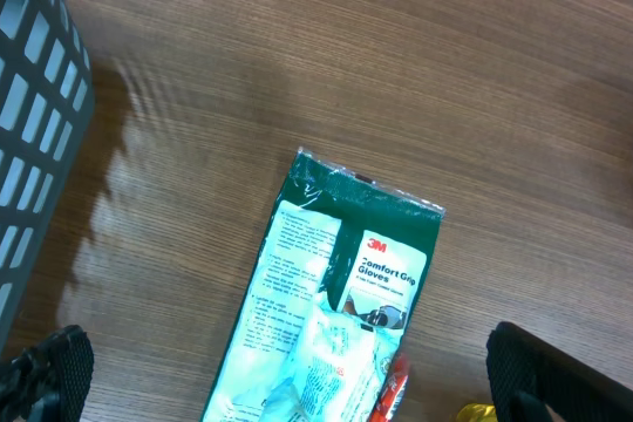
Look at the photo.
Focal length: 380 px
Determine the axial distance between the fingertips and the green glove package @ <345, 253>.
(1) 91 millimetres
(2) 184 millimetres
(2)
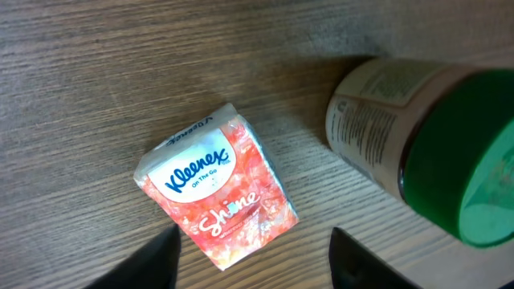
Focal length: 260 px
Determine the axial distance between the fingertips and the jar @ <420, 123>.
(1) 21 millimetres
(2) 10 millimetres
(1)
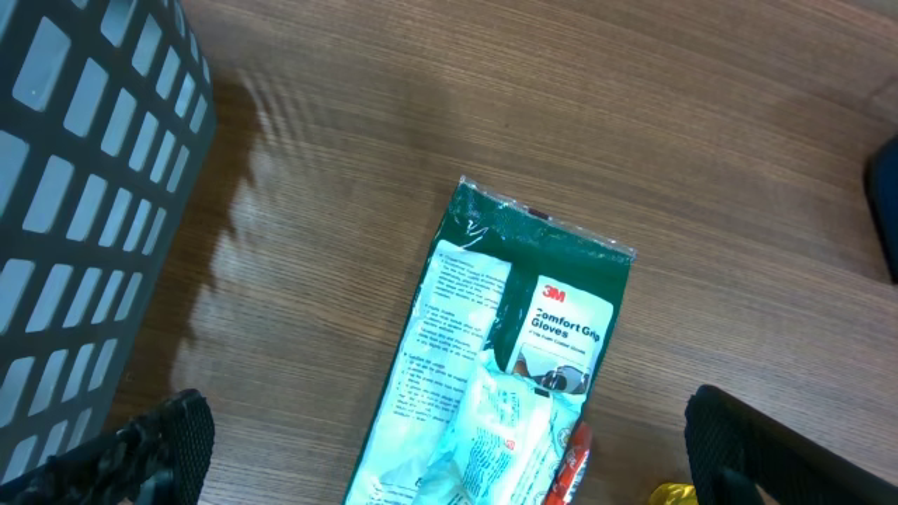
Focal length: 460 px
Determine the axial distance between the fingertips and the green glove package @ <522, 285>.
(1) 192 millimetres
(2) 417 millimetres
(1)
